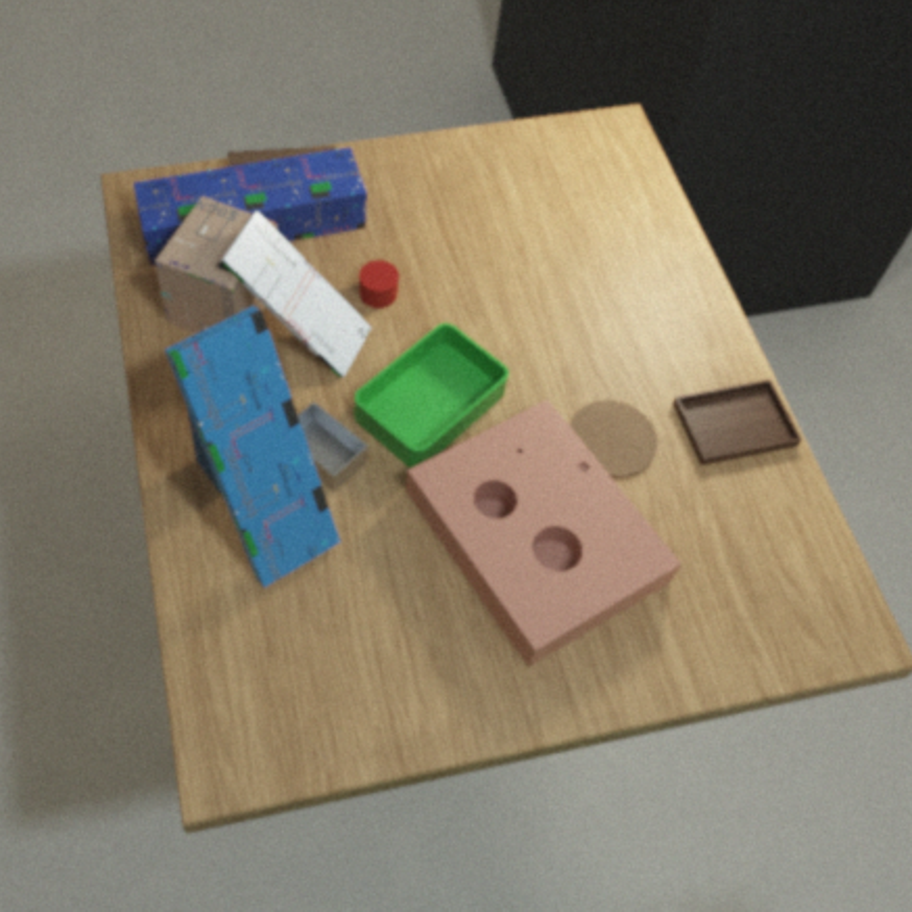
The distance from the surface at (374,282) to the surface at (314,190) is 123 millimeters.
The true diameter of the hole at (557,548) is 44 millimeters.
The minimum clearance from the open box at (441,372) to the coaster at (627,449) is 71 millimeters.
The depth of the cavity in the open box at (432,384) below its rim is 30 millimeters.
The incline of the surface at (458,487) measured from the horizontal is 0°.
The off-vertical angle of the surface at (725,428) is 90°.
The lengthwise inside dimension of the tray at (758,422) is 97 millimeters.
